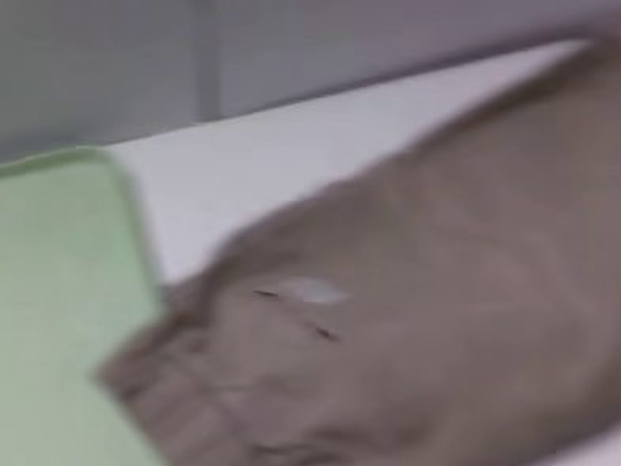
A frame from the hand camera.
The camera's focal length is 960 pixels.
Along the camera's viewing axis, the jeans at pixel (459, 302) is 59.0cm out.
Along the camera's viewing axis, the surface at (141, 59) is 66.4cm out.
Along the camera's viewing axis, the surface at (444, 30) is 73.2cm out.
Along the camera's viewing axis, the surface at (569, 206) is 63.1cm out.
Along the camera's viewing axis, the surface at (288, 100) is 73.3cm out.
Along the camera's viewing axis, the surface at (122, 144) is 71.8cm out.
